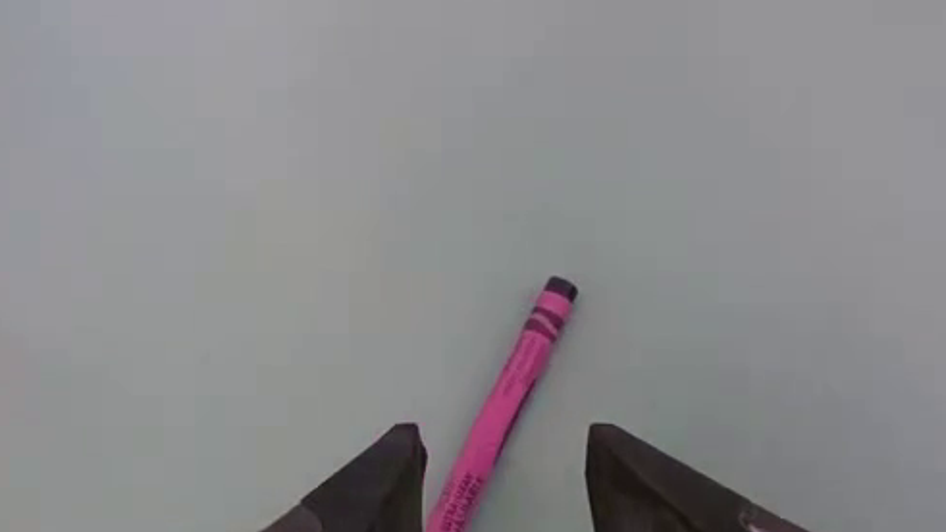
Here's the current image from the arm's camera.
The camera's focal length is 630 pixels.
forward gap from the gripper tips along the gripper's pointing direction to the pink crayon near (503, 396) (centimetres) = 5.1
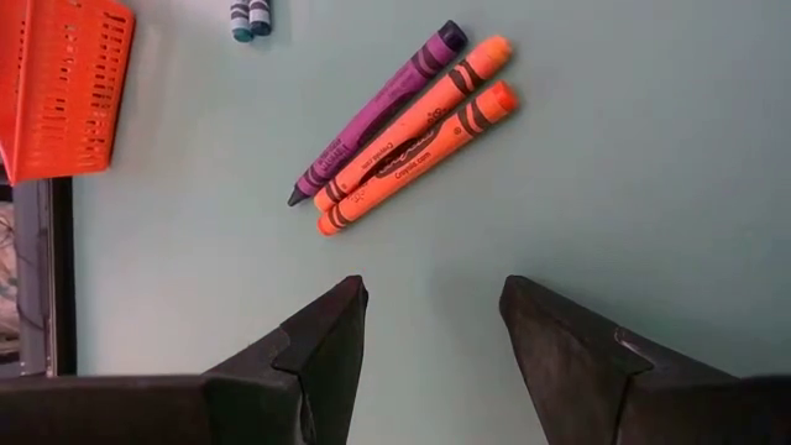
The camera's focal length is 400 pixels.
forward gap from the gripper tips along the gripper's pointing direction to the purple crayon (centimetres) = 3.6
